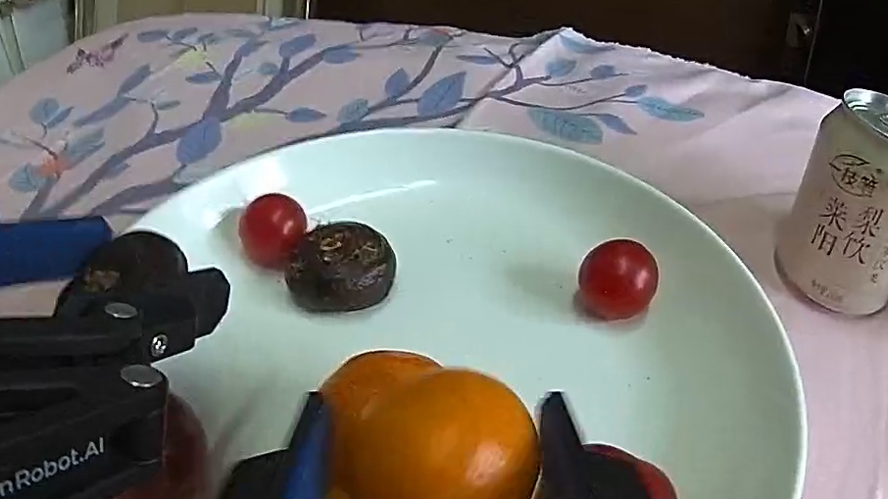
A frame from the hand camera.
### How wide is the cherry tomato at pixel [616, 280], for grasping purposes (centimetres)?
3.0 centimetres.

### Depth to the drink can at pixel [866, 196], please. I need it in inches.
7.7 inches.

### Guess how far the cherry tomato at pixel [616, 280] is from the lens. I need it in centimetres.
21.2 centimetres.

